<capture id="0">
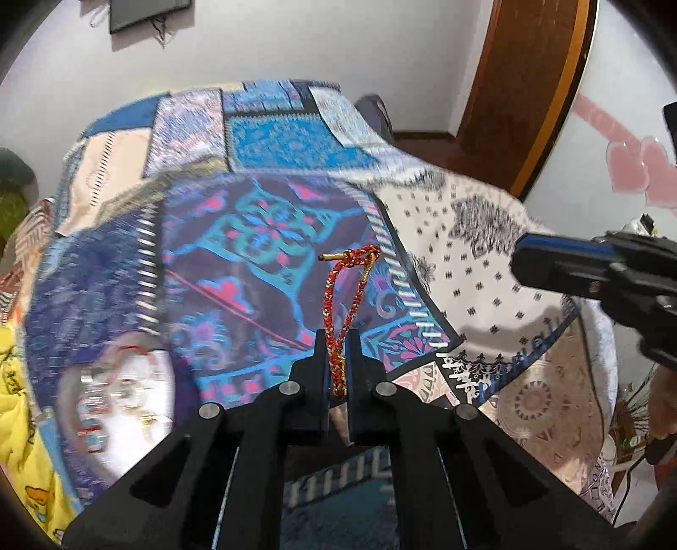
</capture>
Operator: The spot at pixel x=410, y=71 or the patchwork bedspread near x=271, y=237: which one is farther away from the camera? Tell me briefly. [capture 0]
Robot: The more distant is the spot at pixel x=410, y=71.
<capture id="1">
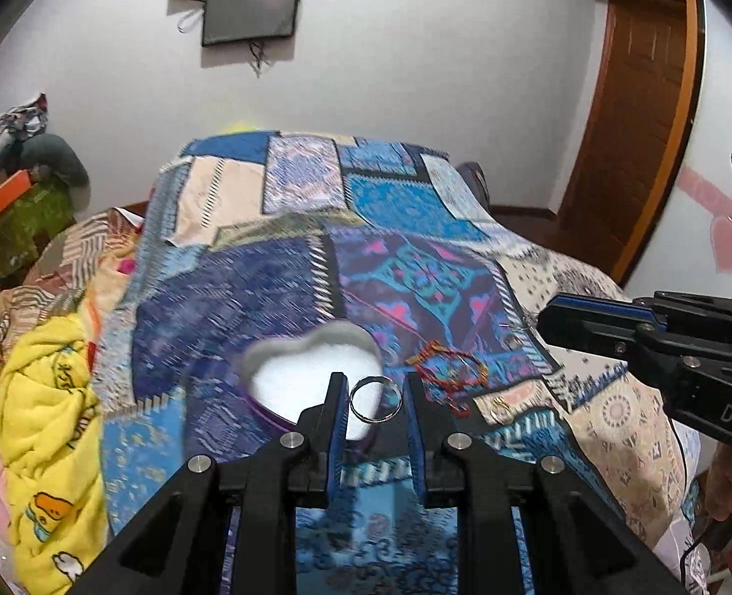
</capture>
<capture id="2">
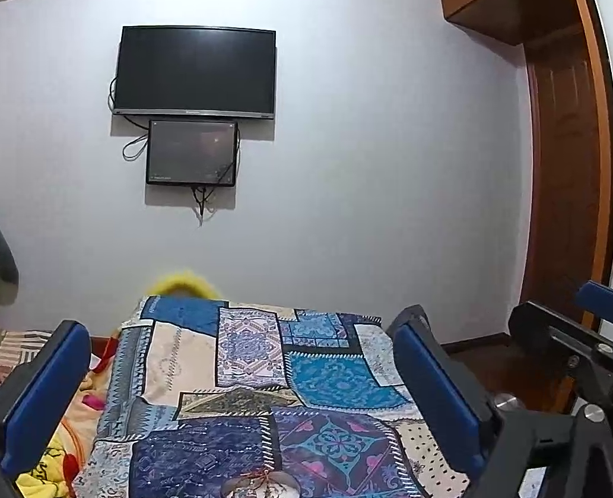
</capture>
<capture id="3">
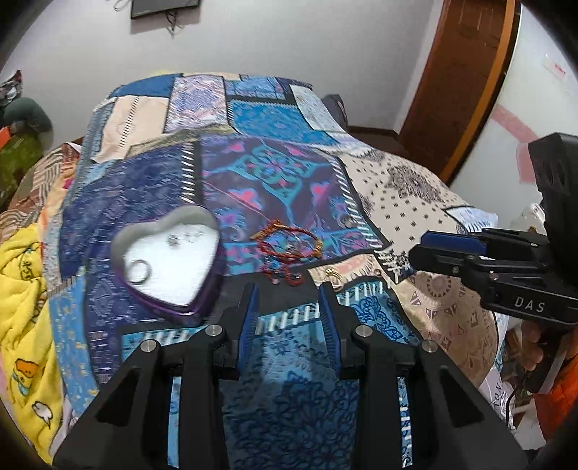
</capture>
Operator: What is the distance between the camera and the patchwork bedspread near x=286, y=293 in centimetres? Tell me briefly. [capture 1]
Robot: 28.2 cm or so.
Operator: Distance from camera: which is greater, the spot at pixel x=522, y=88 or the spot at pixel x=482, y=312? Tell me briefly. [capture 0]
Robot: Probably the spot at pixel x=522, y=88.
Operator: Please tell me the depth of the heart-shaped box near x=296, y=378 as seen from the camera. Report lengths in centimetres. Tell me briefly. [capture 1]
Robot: About 19.6 cm.
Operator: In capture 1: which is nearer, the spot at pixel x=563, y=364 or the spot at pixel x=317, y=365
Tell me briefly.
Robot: The spot at pixel x=317, y=365, it seems.
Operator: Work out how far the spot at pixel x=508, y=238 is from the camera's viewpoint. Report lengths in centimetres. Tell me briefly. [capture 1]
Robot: It's 54.0 cm away.
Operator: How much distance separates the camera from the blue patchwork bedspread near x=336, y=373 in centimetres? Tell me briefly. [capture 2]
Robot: Its depth is about 88.7 cm.
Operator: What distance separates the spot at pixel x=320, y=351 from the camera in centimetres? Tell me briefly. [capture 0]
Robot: Roughly 10.1 cm from the viewpoint.
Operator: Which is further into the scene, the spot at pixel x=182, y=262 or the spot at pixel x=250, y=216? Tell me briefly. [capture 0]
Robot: The spot at pixel x=250, y=216, by depth.
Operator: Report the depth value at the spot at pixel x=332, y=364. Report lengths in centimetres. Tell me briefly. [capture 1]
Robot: It's about 21.1 cm away.
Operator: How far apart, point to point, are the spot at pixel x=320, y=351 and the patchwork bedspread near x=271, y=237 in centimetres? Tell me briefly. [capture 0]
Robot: They're about 11.7 cm apart.
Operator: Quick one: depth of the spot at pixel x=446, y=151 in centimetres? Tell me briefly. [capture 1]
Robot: Approximately 151.5 cm.
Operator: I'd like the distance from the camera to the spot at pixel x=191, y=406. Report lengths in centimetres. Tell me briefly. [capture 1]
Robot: Close to 18.9 cm.
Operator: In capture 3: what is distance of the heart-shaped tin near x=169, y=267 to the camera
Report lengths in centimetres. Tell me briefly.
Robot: Somewhere near 15.0 cm.
